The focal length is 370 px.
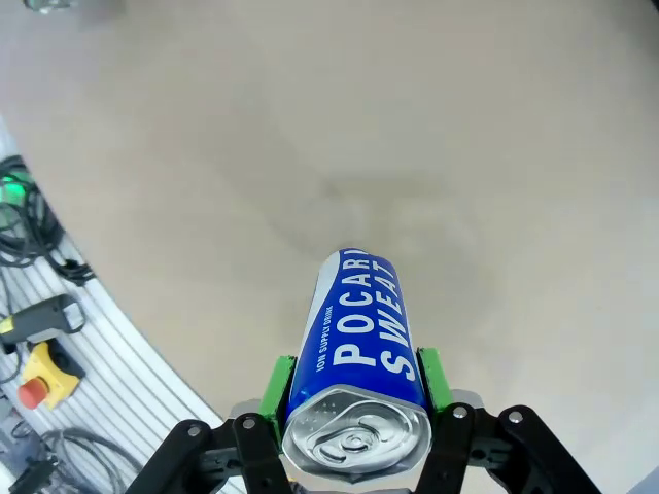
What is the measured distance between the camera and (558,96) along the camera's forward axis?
0.237 metres

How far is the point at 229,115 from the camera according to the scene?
25.4 cm

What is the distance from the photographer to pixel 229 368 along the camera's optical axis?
0.297 m

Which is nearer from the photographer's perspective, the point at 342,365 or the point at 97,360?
the point at 342,365

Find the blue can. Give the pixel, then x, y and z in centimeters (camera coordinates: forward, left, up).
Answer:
(357, 329), at (12.6, -1.0, -2.6)

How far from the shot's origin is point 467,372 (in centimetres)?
29.0

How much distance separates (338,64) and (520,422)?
246 millimetres

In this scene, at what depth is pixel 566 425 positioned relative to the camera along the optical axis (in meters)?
0.302

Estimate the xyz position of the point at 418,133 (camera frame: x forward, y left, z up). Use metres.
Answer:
(0.251, -0.065, 0.088)

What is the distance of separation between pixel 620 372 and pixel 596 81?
0.935 ft

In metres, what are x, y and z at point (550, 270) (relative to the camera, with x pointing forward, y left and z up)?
(0.268, -0.183, -0.012)

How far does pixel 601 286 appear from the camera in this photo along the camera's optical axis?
0.269 m

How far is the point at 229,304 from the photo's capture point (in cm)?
28.4

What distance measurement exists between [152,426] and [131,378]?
0.083m

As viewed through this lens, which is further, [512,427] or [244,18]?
[244,18]

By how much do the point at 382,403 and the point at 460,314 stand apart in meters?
0.203

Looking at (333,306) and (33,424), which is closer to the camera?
(333,306)

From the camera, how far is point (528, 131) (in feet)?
0.806
